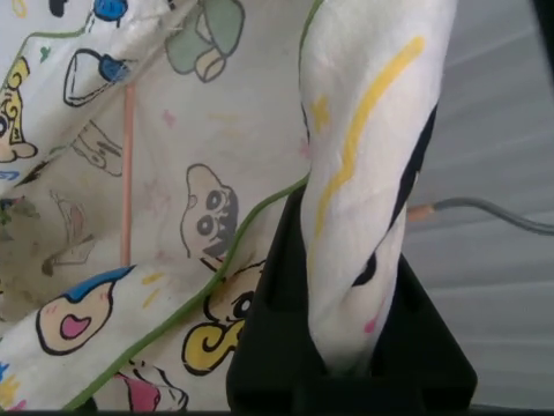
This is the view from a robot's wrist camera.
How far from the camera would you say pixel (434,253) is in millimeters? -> That's 935 mm.
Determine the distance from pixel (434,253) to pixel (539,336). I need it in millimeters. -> Looks like 413 mm.
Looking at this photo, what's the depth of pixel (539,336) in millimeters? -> It's roughly 993 mm from the lens.
